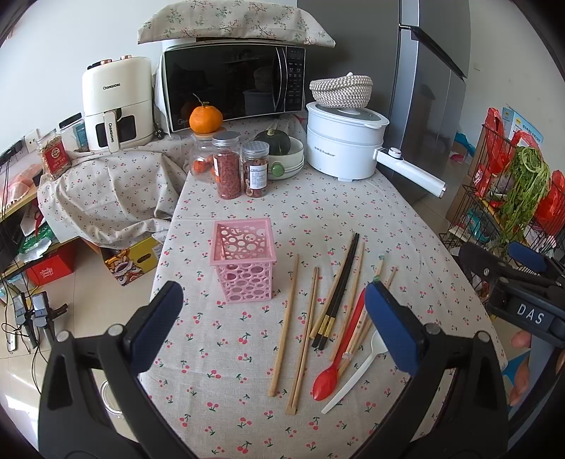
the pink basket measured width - 3 inches
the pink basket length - 5 inches
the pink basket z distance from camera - 10 inches
